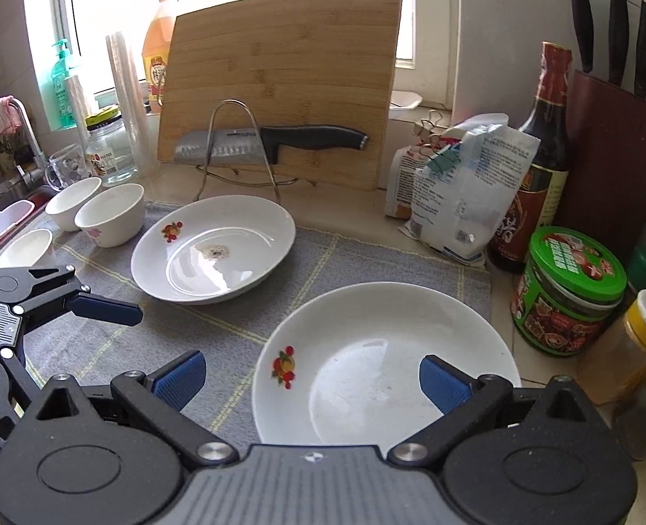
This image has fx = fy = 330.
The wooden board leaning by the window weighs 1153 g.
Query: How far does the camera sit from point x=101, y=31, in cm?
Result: Estimated at 60.3 cm.
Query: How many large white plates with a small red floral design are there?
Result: There are two large white plates.
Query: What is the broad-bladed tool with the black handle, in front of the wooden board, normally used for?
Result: Chopping and slicing food
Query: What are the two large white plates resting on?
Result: A grey checked cloth
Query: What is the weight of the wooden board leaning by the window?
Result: 1153 g
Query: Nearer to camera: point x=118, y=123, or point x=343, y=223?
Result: Point x=343, y=223 is nearer.
